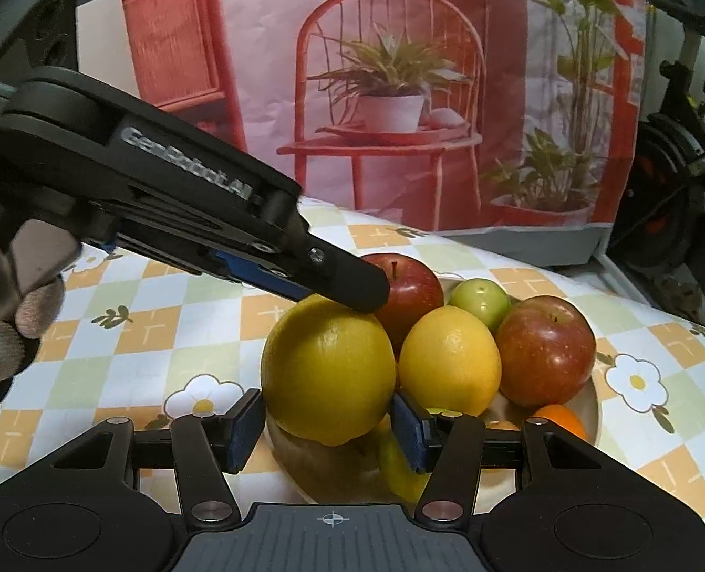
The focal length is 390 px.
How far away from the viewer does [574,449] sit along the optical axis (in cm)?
7.2

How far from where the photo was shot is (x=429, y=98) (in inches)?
30.17

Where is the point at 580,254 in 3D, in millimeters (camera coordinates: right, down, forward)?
(716, -105, 1081)

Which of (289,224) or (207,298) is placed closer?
(289,224)

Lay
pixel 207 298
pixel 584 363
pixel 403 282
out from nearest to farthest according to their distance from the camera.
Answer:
pixel 584 363, pixel 403 282, pixel 207 298

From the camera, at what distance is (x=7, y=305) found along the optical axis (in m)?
0.087

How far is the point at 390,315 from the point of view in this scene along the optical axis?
0.226 meters

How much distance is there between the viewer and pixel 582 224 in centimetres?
99.2

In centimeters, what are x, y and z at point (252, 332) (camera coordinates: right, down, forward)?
(-7.4, 3.5, 28.6)

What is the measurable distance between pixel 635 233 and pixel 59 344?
4.480ft

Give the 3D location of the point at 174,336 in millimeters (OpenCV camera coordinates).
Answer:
(-140, 39, 286)

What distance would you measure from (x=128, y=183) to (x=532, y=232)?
108.7cm

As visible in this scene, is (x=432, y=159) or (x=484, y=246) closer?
(x=432, y=159)

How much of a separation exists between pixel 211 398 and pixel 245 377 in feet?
0.091

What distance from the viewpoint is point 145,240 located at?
0.144 meters

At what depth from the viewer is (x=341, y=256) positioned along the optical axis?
0.137 meters

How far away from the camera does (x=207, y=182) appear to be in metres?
0.084

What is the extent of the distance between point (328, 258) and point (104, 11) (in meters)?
1.200

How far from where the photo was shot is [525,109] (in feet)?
2.608

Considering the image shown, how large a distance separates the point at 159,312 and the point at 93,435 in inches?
10.45

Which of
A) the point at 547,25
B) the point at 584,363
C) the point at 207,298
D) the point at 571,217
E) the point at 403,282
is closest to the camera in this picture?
the point at 584,363

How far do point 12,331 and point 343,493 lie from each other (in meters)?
0.159

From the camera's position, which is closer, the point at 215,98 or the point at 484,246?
the point at 215,98
